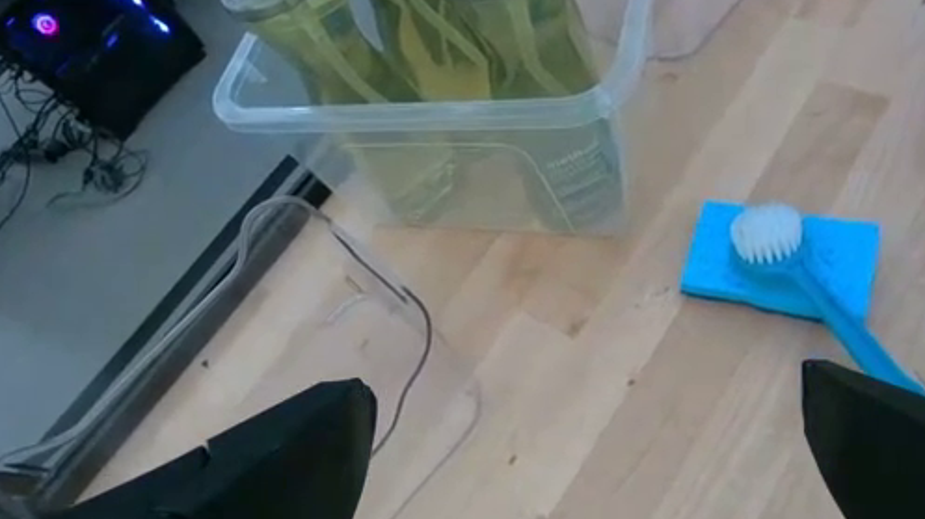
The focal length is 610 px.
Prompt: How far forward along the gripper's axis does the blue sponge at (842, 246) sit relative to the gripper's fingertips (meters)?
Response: 0.237

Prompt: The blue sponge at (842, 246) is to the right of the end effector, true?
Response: Yes.

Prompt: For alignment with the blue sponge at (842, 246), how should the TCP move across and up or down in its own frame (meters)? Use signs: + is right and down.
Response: 0.172, 0.045

